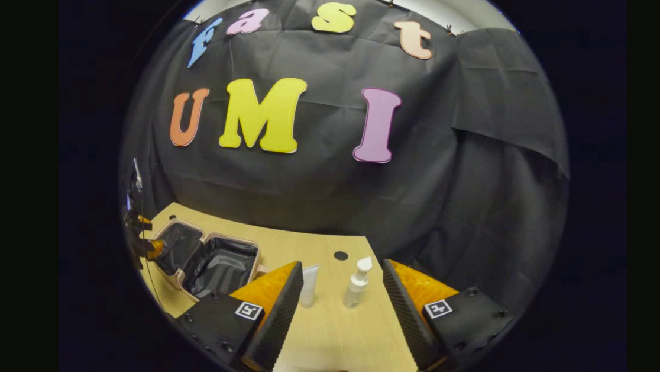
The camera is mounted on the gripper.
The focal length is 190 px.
Of the point at (209, 147) and the point at (401, 244), the one with the larger depth is the point at (401, 244).
The camera is separated from the point at (295, 140) by 72.5 centimeters.
The distance of the point at (213, 98) from the point at (251, 216) is about 63.0 centimeters.
The point at (222, 236) appears at a camera distance of 57.7 centimeters.
The camera sees the point at (213, 98) at a depth of 65.8 centimeters.
The point at (187, 169) lies at roughly 74.7 centimeters from the camera.
